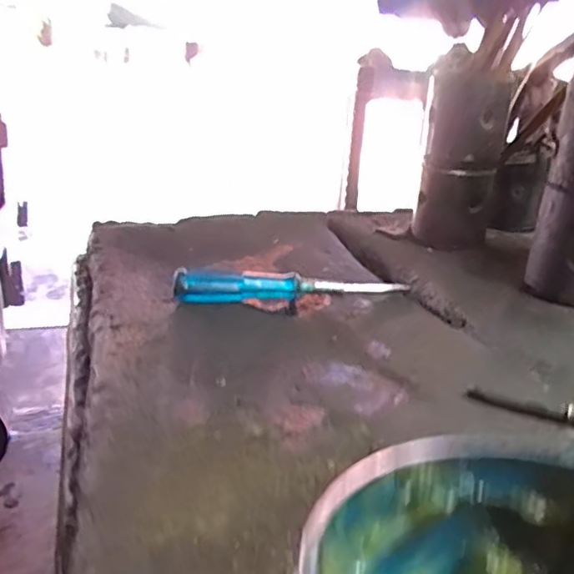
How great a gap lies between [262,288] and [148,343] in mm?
122

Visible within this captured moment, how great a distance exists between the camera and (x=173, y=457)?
0.965 feet

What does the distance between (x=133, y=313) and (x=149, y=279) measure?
0.092m

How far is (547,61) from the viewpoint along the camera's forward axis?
62.8 cm

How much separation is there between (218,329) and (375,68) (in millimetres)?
2575

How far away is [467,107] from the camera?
57.6 cm

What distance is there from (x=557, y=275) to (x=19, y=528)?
132.1 centimetres

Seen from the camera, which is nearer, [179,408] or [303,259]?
[179,408]

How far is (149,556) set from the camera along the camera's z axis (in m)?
0.228

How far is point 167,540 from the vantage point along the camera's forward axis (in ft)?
0.781

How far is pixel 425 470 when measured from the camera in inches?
5.39

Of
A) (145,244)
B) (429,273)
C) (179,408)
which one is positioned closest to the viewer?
(179,408)

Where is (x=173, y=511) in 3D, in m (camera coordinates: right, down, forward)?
(-0.049, 0.097, 0.254)

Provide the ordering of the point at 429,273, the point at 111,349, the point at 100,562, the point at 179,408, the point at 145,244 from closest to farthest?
1. the point at 100,562
2. the point at 179,408
3. the point at 111,349
4. the point at 429,273
5. the point at 145,244

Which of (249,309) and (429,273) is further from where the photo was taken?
(429,273)

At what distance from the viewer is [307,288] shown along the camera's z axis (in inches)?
19.95

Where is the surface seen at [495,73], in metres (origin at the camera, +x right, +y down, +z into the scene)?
(0.196, -0.202, 0.554)

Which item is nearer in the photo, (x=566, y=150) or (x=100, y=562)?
(x=100, y=562)

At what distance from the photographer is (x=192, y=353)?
409 millimetres

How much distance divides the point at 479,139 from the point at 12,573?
1.232 metres

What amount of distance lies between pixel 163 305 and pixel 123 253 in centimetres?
13.5

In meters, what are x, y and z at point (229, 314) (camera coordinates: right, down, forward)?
(-0.047, 0.022, 0.486)

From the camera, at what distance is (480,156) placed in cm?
60.1
